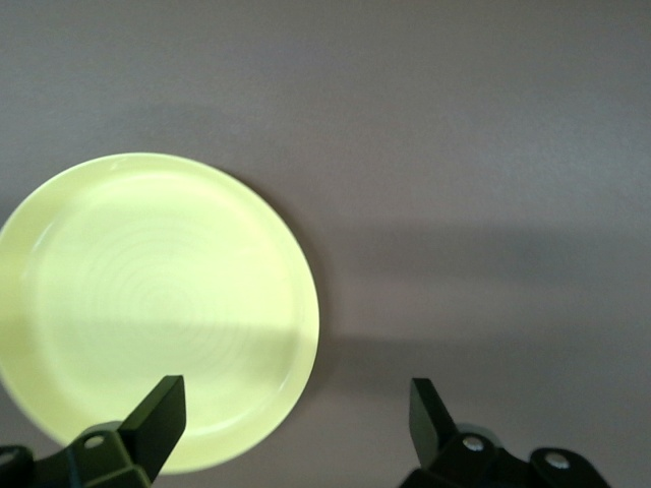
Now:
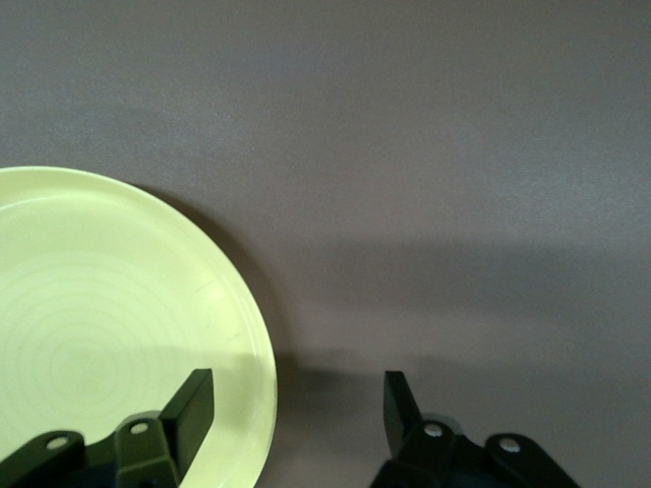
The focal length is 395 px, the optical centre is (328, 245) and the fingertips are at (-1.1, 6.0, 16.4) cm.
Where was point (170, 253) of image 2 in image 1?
[235, 220]
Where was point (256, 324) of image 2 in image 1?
[305, 280]
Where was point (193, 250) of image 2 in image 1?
[254, 218]
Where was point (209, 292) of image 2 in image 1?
[266, 251]
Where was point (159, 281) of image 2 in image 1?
[226, 242]
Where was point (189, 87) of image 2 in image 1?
[240, 86]
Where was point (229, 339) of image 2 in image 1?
[282, 293]
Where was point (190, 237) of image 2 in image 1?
[252, 206]
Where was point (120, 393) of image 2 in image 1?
[194, 330]
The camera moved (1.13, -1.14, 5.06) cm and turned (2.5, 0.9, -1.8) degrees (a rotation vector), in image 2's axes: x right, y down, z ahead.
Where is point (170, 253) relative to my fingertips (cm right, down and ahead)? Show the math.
In image 1: (235, 220)
Lens distortion: small
Corrected for the turn = (235, 220) rotated by (-2.5, -0.9, 1.8) degrees = (229, 234)
Parallax in x = 229 - 170 = 59 px
Pixels from centre = 229 - 328 = -99 px
Depth = (focal length · move right - pixels from centre · move ahead) / parallax = (395 · 1.13 - (-99) · 5.06) / 59 = (446.35 - (-500.94)) / 59 = 947.29 / 59 = 16.1 cm
Right of the camera = (x - centre x) · depth / focal length = (170 - 328) · 16.1 / 395 = -6.4 cm
Down from the camera = (y - centre y) · depth / focal length = (253 - 245) · 16.1 / 395 = 0.3 cm
From the fingertips = (right, down, depth) - fingertips = (-6.4, 0.3, 16.1) - (-1.1, 6.0, 16.4) = (-5.3, -5.7, -0.3) cm
Is that point where the fingertips would close? no
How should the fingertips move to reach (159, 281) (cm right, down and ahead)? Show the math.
In image 1: (226, 242)
Lens distortion: small
Corrected for the turn = (226, 242) rotated by (-2.5, -0.9, 1.8) degrees = (219, 256)
Parallax in x = 219 - 159 = 60 px
Pixels from centre = 219 - 328 = -109 px
Depth = (focal length · move right - pixels from centre · move ahead) / parallax = (395 · 1.13 - (-109) · 5.06) / 60 = (446.35 - (-551.54)) / 60 = 997.89 / 60 = 16.6 cm
Right of the camera = (x - centre x) · depth / focal length = (159 - 328) · 16.6 / 395 = -7.1 cm
Down from the camera = (y - centre y) · depth / focal length = (281 - 245) · 16.6 / 395 = 1.5 cm
From the fingertips = (right, down, depth) - fingertips = (-7.1, 1.5, 16.6) - (-1.1, 6.0, 16.4) = (-6.0, -4.5, 0.2) cm
Is that point where the fingertips would close? no
